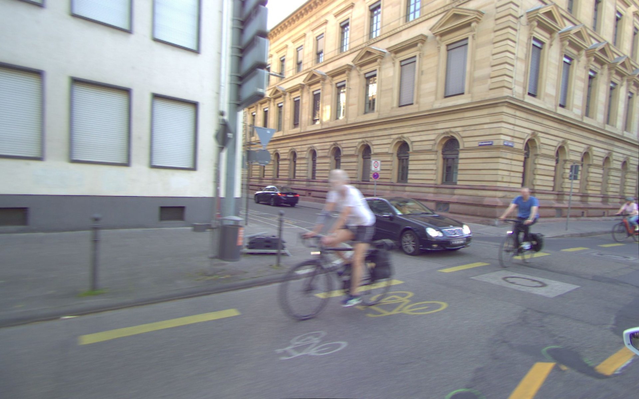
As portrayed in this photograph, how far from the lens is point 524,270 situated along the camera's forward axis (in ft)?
21.7

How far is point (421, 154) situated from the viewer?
18913 mm

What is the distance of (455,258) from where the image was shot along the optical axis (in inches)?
308

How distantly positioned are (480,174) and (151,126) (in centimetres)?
1435

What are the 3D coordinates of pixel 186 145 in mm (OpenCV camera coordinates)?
(-4222, -1680, 10220)

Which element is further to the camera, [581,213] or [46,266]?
[581,213]

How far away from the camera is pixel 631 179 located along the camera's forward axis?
2704cm

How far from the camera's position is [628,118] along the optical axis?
25.0 meters

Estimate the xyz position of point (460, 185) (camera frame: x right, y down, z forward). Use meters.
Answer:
(7.14, -0.82, 16.88)

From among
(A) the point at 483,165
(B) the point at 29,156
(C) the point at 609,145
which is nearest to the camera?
(B) the point at 29,156

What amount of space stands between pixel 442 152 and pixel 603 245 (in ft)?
29.1

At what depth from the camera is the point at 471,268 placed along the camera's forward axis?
22.0 ft

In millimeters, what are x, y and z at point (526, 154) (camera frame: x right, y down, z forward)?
(11034, -2467, 17696)

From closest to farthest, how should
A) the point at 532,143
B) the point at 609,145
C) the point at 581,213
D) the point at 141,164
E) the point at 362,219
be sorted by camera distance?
1. the point at 362,219
2. the point at 141,164
3. the point at 532,143
4. the point at 581,213
5. the point at 609,145

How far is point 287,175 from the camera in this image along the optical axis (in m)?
31.7

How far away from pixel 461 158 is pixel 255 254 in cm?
1338

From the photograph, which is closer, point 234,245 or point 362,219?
point 362,219

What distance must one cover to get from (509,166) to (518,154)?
950mm

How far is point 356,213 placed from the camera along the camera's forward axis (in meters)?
4.38

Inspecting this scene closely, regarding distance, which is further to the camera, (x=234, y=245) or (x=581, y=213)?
(x=581, y=213)

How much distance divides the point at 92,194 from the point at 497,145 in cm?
1601

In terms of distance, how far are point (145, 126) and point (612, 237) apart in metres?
17.8

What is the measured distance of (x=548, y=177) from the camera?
18.6 meters
